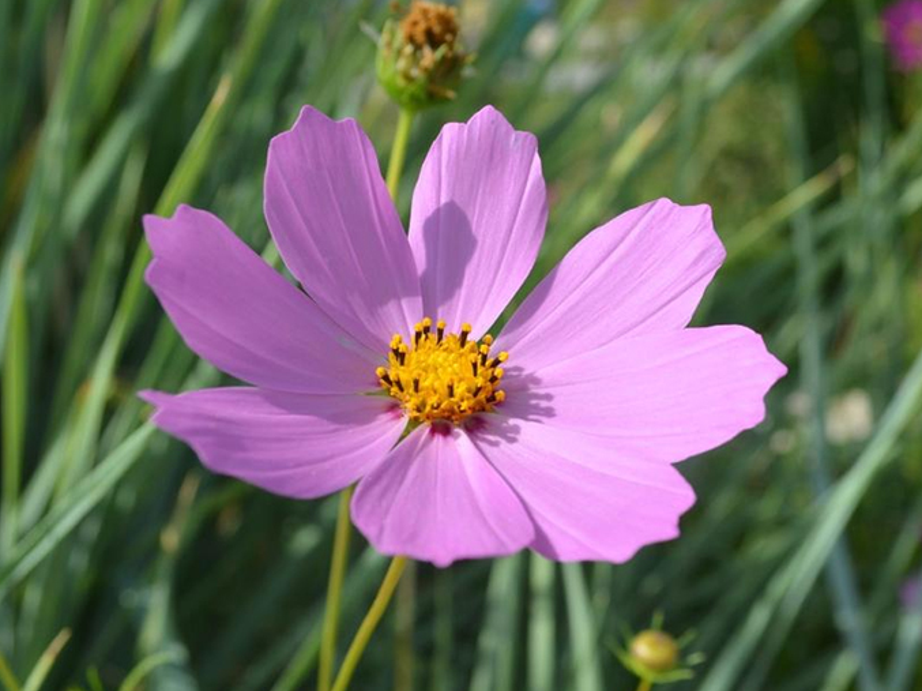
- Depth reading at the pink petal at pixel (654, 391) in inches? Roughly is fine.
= 9
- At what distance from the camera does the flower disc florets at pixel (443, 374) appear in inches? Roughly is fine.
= 10
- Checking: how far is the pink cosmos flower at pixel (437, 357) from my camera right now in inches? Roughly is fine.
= 10
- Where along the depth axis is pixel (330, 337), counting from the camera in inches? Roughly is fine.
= 9
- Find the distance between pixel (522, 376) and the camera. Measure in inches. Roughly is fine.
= 10
